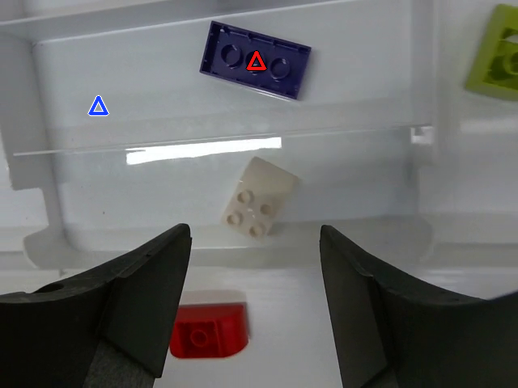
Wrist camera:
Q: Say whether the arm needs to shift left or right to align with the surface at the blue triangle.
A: left
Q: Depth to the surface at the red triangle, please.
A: around 19.9 cm
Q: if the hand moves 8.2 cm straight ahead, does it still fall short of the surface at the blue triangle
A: yes
